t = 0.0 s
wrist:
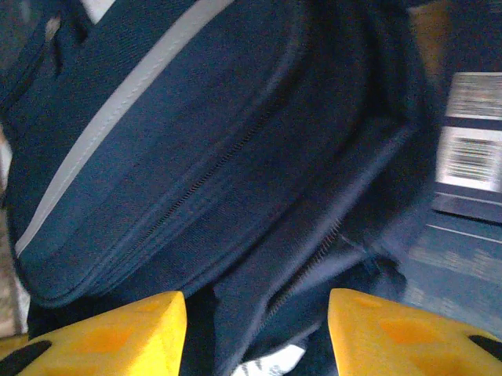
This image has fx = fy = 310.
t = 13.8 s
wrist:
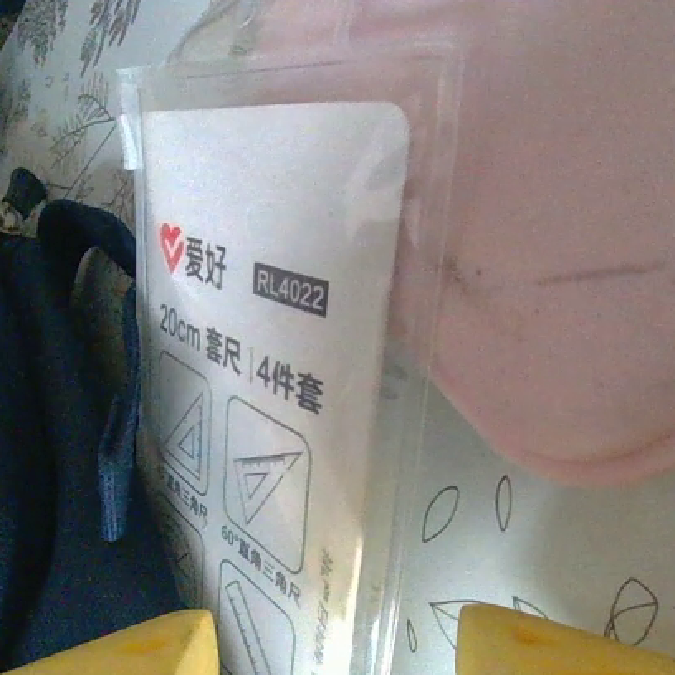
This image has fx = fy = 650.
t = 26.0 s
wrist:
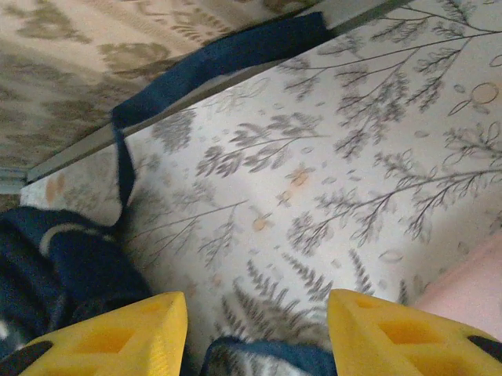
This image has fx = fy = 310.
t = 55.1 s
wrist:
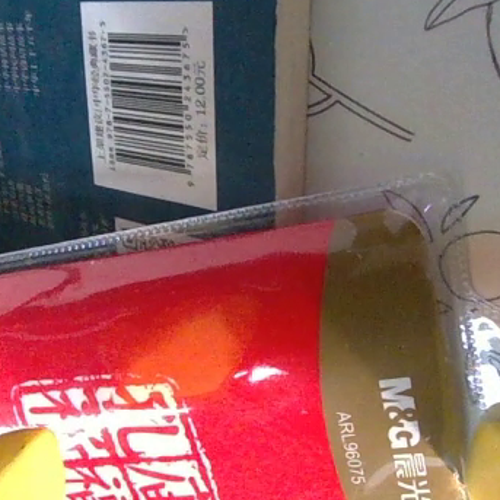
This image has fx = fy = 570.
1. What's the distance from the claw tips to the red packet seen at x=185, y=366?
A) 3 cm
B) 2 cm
B
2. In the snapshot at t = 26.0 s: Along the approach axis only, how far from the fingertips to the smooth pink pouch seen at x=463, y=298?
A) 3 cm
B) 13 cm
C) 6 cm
A
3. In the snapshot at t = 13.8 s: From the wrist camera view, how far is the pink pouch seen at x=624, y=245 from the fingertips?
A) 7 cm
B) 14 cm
A
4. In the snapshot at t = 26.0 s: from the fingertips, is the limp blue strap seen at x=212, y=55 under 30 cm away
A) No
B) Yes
B
